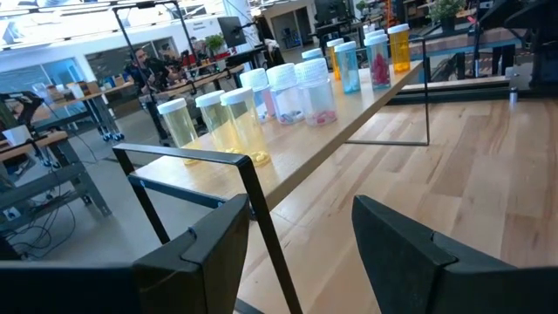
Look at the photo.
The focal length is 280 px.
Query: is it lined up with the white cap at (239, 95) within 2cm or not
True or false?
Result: False.
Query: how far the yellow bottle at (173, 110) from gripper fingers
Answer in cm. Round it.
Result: 21cm.
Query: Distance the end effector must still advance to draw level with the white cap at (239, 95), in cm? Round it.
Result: 13cm.
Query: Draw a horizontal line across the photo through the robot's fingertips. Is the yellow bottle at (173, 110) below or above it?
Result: Above.
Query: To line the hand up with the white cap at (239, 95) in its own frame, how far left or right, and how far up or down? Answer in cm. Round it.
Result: Left: 4cm; up: 3cm.
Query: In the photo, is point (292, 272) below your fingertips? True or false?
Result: True.
